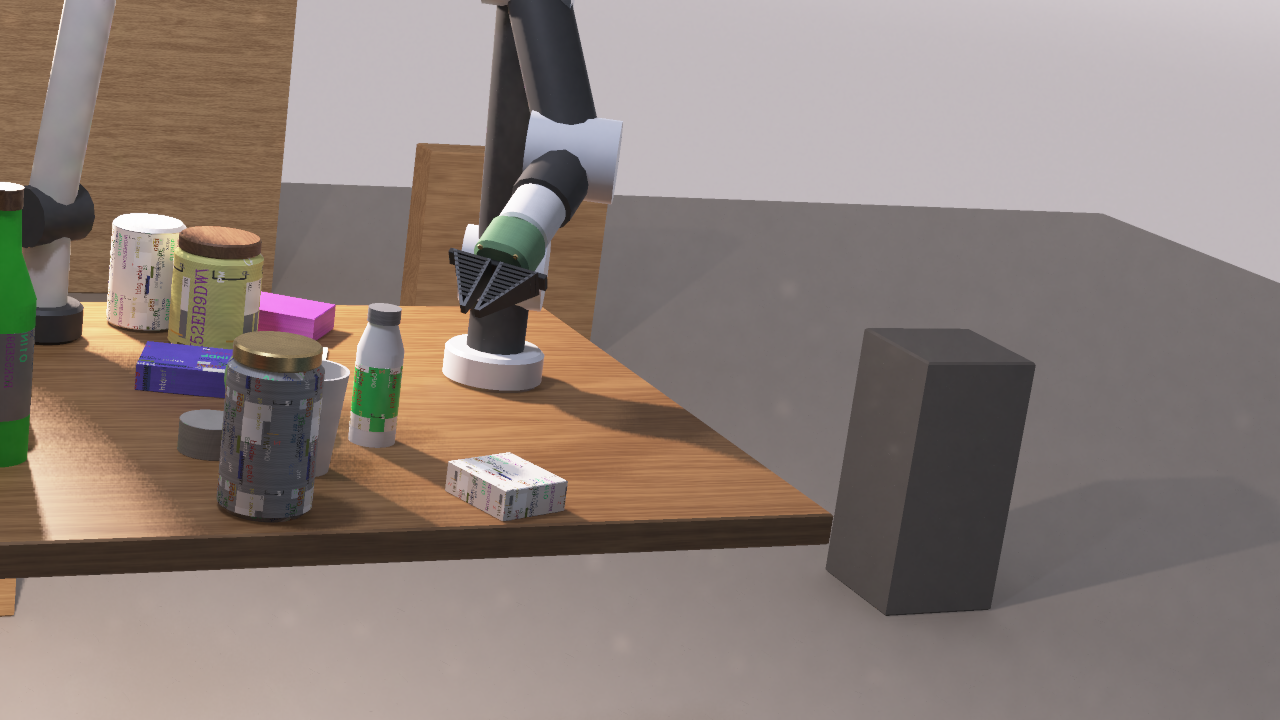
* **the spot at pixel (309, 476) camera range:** 1.8 m
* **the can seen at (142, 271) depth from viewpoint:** 2.2 m
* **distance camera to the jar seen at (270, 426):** 1.7 m
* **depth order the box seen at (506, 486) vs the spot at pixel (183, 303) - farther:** the spot at pixel (183, 303)
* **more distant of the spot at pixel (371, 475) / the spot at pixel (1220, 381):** the spot at pixel (1220, 381)
